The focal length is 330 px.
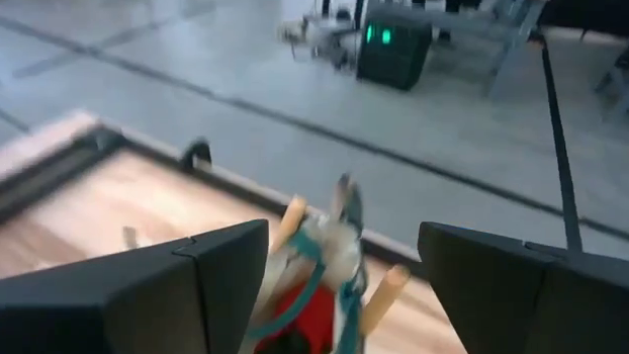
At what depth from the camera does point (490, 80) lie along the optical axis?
306.0cm

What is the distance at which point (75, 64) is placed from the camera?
8.356 ft

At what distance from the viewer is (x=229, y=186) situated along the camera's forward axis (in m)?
0.564

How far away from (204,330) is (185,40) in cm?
344.6

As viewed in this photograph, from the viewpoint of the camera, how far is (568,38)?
4.185 metres

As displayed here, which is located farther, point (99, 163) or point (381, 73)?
point (381, 73)

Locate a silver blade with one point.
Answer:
[343,192]

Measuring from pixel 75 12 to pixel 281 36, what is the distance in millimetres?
2078

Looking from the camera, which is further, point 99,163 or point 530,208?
point 530,208

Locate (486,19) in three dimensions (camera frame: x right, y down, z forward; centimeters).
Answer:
(141.2, -128.7, 269.1)

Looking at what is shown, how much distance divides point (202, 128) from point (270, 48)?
4.582 feet

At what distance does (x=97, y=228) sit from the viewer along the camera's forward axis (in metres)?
0.491

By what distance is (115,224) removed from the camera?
49.8 centimetres

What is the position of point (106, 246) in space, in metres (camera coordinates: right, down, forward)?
(-0.298, 0.099, 0.469)

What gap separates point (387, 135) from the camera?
90.07 inches

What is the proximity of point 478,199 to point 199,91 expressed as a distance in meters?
2.019

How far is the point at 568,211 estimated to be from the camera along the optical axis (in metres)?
1.898

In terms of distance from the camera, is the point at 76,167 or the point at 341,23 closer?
the point at 76,167
